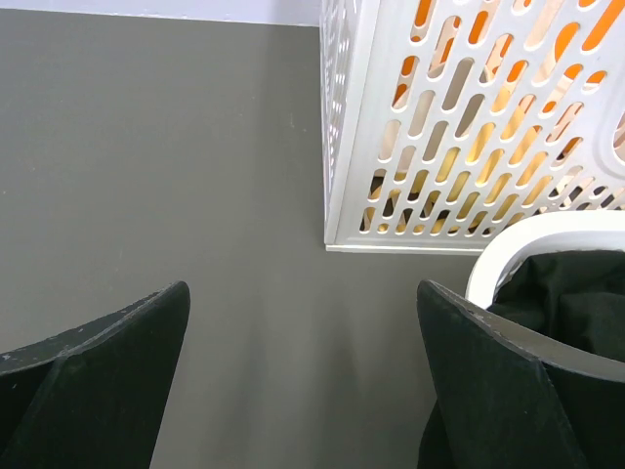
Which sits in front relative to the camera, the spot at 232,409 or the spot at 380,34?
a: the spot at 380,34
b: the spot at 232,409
a
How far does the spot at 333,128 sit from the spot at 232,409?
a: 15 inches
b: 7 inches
b
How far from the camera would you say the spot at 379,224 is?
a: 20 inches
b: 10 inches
b
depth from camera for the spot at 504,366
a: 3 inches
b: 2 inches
a
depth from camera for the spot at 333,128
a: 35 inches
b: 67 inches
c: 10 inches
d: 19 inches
c
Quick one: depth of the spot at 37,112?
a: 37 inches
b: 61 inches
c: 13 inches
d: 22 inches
c
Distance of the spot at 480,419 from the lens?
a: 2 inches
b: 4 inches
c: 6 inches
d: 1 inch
b
